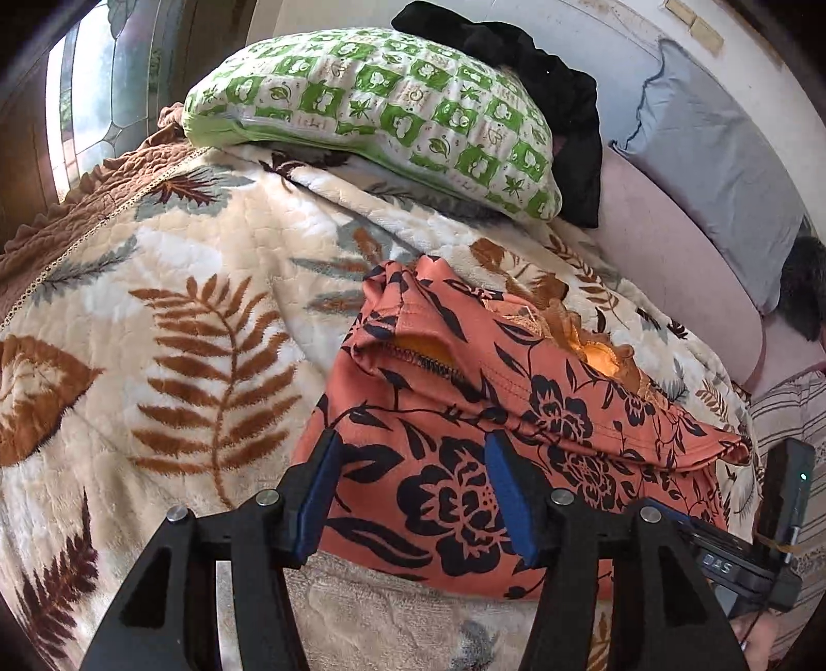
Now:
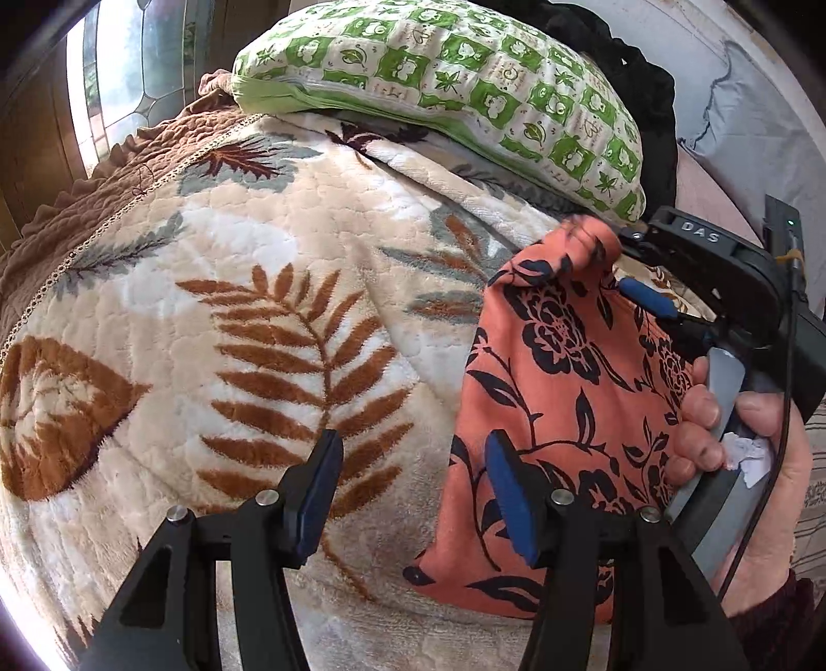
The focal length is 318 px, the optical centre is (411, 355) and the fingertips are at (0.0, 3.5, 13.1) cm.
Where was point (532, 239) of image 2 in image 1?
[432, 242]
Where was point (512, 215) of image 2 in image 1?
[413, 223]
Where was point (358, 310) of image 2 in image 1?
[261, 306]
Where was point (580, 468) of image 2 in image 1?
[444, 434]
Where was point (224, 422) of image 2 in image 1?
[156, 394]
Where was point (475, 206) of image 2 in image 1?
[379, 218]
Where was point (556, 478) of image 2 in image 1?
[418, 438]
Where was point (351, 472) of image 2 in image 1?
[246, 433]
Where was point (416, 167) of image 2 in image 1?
[330, 188]
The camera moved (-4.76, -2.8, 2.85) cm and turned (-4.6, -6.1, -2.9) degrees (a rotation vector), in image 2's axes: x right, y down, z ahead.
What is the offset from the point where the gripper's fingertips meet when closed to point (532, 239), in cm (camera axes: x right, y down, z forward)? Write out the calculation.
In image 1: (432, 242)
Lens distortion: too large to triangulate
Depth ≈ 24.8 cm
Right of the camera ≈ 10.5 cm
Down from the camera ≈ -10.0 cm
From the fingertips = (right, down, depth) - fingertips = (10.5, -10.0, 24.8) - (0.0, 3.5, 13.1) = (10.5, -13.5, 11.7) cm
If I closed now, would that point be between the fingertips? no
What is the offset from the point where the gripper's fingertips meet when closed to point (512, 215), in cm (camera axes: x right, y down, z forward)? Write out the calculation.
In image 1: (413, 223)
Lens distortion: too large to triangulate
Depth ≈ 25.5 cm
Right of the camera ≈ 9.0 cm
Down from the camera ≈ -12.5 cm
From the fingertips = (right, down, depth) - fingertips = (9.0, -12.5, 25.5) - (0.0, 3.5, 13.1) = (9.0, -16.0, 12.4) cm
If I closed now, would that point be between the fingertips? no
